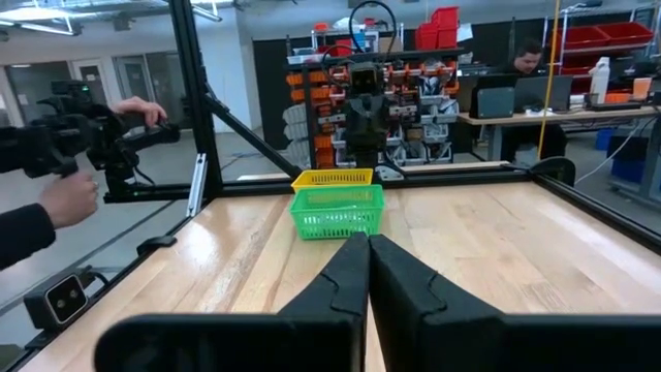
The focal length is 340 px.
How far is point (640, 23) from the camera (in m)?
3.174
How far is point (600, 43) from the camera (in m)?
3.107
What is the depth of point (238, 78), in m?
4.234
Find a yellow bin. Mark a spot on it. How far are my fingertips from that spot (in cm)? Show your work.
Where the fingertips would meet: pixel (365, 247), depth ≈ 10.9 cm
Yellow bin: pixel (320, 176), depth ≈ 72.0 cm
Ahead = object depth − fingertip depth = 72.0 − 10.9 = 61.1 cm
Right of the fingertips ≈ -3.5 cm
Down from the fingertips ≈ -4.6 cm
Straight-line distance = √(ahead² + right² + down²) = √(61.1² + (-3.5)² + (-4.6)²) = 61.4 cm
